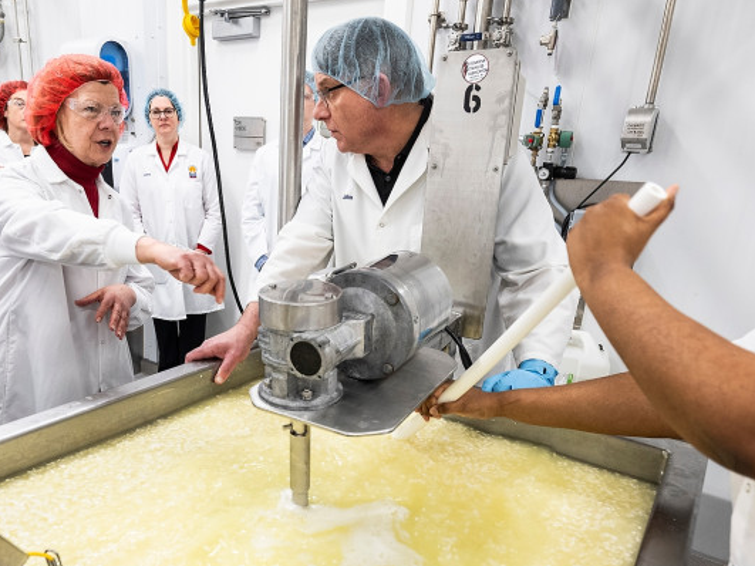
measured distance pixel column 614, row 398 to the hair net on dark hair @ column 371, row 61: 0.80 m
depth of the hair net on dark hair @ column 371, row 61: 1.44 m
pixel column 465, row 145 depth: 1.20 m
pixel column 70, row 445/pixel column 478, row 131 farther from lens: pixel column 70, row 445
